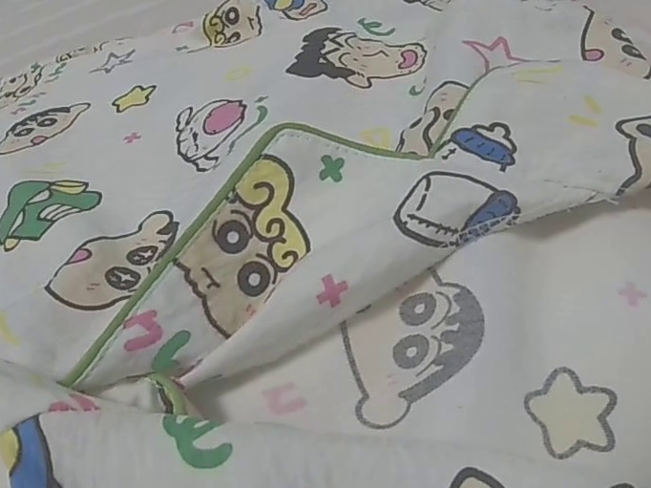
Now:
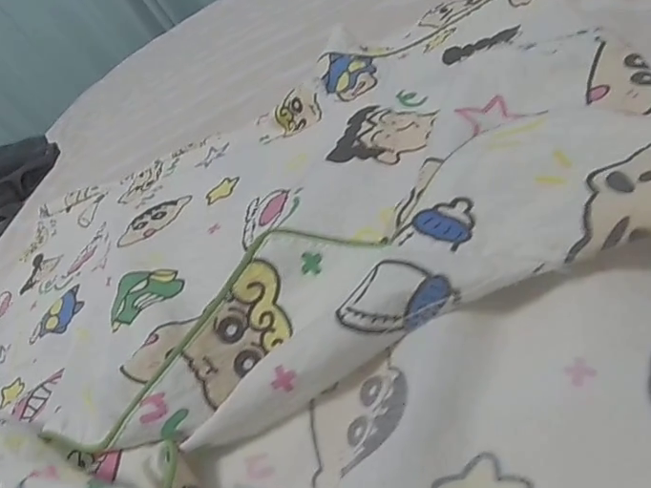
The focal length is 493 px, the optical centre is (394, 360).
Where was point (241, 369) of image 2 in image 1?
[247, 284]
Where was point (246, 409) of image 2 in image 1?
[281, 327]
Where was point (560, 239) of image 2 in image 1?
[610, 173]
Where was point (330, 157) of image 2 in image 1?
[291, 70]
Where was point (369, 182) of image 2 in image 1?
[345, 102]
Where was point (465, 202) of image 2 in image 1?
[503, 128]
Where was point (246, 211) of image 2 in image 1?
[177, 120]
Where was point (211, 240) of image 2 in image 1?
[131, 149]
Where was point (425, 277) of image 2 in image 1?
[491, 191]
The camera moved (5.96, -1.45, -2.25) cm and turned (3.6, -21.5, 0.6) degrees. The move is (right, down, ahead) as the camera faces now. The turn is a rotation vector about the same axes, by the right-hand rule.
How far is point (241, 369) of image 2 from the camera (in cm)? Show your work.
In image 1: (247, 284)
Lens distortion: small
Corrected for the turn = (247, 284) rotated by (-3.6, 21.5, -0.6) degrees = (436, 319)
Shift in x = 436 − 241 = 195 px
Pixels from centre = 436 − 394 = 42 px
Depth = (focal length × move right − pixels from centre × move ahead) ÷ shift = (493 × 5.96 − 42 × (-2.25)) ÷ 195 = (2938.28 − (-94.5)) ÷ 195 = 3032.78 ÷ 195 = 15.6 cm
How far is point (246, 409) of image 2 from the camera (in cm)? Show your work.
In image 1: (281, 327)
Lens distortion: small
Corrected for the turn = (281, 327) rotated by (-3.6, 21.5, -0.6) degrees = (468, 359)
Shift in x = 468 − 246 = 222 px
Pixels from centre = 468 − 394 = 74 px
Depth = (focal length × move right − pixels from centre × move ahead) ÷ shift = (493 × 5.96 − 74 × (-2.25)) ÷ 222 = (2938.28 − (-166.5)) ÷ 222 = 3104.78 ÷ 222 = 14.0 cm
